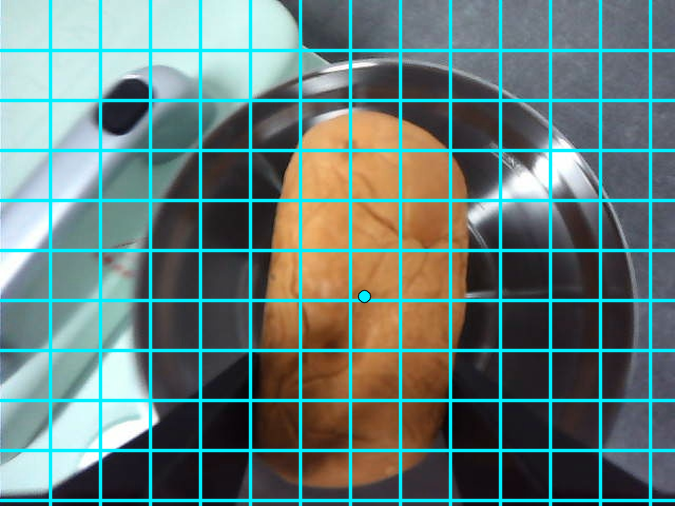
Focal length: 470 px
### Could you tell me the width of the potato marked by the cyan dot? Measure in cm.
4.4 cm

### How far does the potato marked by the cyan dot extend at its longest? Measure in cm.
8.1 cm

